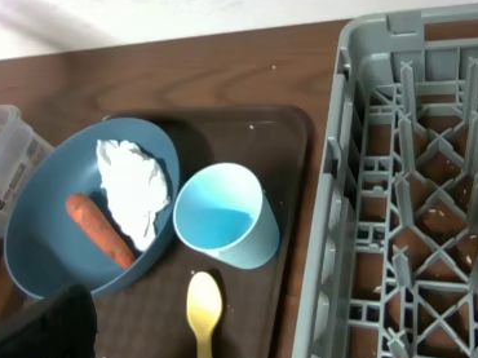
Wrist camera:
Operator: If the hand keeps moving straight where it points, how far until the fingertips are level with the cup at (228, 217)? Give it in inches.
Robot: 10.3
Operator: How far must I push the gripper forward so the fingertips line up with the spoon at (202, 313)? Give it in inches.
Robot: 8.3
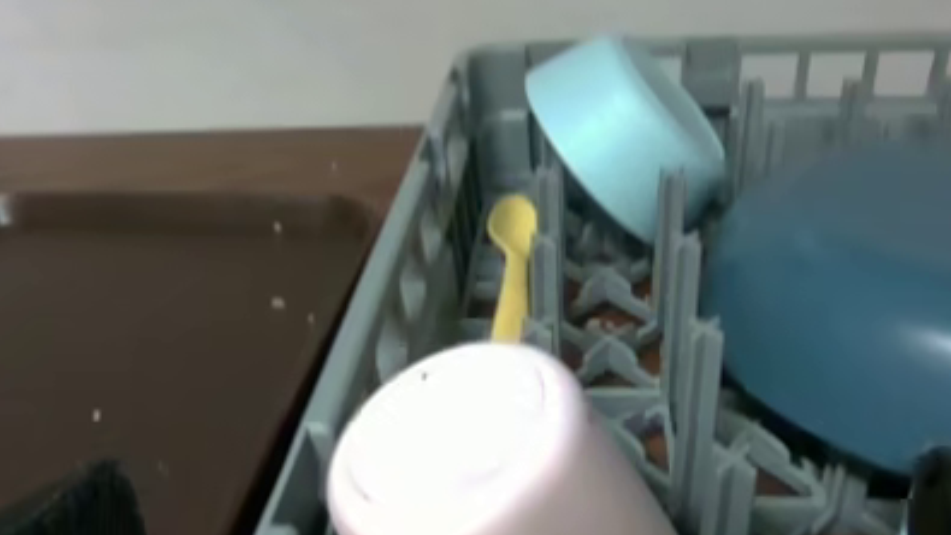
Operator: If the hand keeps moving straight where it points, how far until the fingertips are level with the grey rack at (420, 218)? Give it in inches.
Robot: 8.5
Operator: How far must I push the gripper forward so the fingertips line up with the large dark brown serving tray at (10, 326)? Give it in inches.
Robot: 11.2
